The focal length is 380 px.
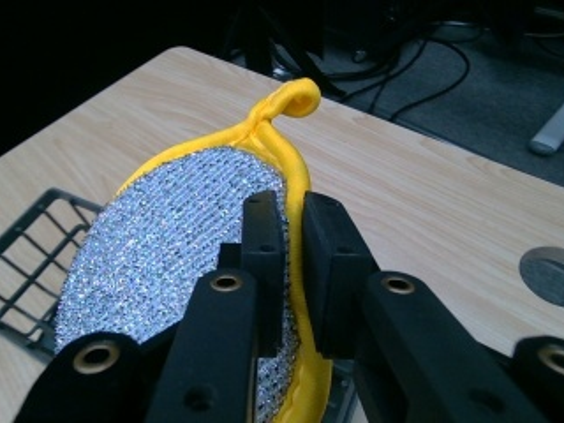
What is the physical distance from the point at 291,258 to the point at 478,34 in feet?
6.37

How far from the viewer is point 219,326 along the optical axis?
0.197 feet

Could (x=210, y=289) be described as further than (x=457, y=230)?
No

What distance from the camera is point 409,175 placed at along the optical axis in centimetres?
36.1

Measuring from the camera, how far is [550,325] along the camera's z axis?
26.5cm

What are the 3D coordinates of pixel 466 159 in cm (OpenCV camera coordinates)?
(17.1, -4.8, 36.6)

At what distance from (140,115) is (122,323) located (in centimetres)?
42.1

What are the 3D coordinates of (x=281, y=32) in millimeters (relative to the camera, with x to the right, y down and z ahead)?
(-4, -602, 1287)

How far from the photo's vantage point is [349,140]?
40.0 cm

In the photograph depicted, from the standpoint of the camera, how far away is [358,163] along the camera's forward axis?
0.38m

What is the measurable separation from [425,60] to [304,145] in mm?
1437

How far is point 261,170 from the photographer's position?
122 mm

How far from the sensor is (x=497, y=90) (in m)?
1.44

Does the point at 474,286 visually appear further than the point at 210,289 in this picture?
Yes

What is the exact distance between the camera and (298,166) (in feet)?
0.41

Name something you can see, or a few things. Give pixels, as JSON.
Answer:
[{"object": "rack", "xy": [18, 265]}]

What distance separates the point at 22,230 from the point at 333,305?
0.794 ft

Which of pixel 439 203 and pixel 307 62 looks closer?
pixel 439 203
